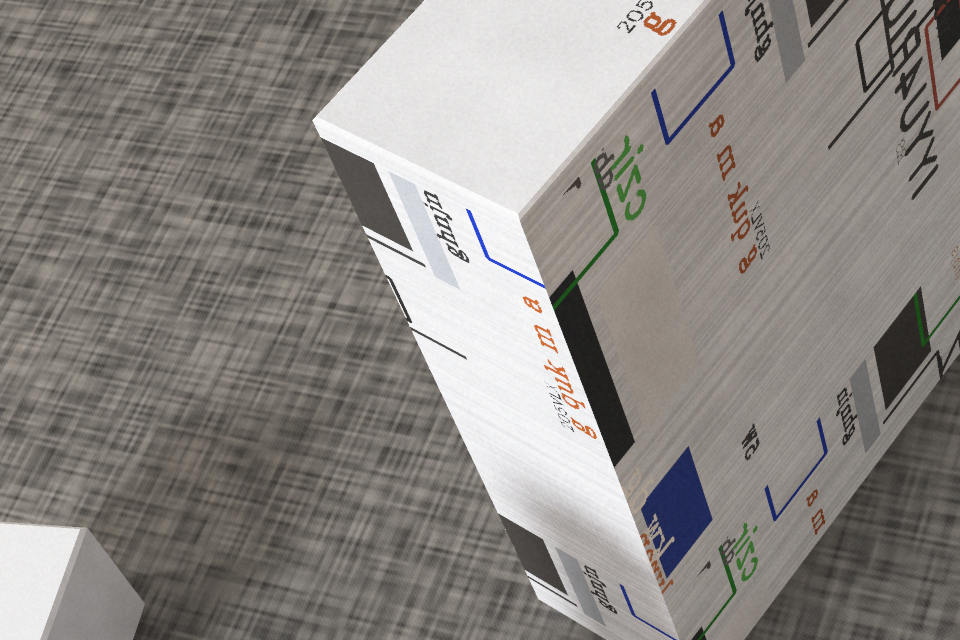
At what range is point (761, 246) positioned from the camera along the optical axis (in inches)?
20.92

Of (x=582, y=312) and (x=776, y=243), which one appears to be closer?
(x=582, y=312)

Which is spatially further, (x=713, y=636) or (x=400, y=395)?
(x=400, y=395)

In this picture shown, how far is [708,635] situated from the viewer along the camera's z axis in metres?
0.598

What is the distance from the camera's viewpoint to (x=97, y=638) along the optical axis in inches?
25.50

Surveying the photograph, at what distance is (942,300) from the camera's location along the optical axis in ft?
2.064

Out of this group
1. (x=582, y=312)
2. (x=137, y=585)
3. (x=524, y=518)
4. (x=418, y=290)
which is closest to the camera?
(x=582, y=312)

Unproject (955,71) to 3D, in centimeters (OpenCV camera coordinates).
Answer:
(12.3, -6.4, 57.5)

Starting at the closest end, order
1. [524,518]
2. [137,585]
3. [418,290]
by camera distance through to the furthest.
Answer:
[418,290] < [524,518] < [137,585]

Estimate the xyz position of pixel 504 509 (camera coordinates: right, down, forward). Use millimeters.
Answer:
(7, 51, 598)

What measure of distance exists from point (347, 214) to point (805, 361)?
22.1cm

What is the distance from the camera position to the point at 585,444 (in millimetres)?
519

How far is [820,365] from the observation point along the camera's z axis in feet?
1.916

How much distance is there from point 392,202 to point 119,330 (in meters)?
0.282

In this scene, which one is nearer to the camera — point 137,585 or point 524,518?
point 524,518

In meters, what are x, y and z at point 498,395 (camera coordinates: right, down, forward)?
(0.004, 0.018, 0.533)

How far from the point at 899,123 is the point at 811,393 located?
0.075 meters

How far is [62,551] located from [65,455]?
0.087 meters

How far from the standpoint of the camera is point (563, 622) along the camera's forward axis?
2.088ft

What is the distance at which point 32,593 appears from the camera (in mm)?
630

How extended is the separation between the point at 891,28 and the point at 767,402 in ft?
0.327

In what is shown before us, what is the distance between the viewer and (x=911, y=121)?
1.860 feet

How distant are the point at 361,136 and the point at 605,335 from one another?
2.78 inches
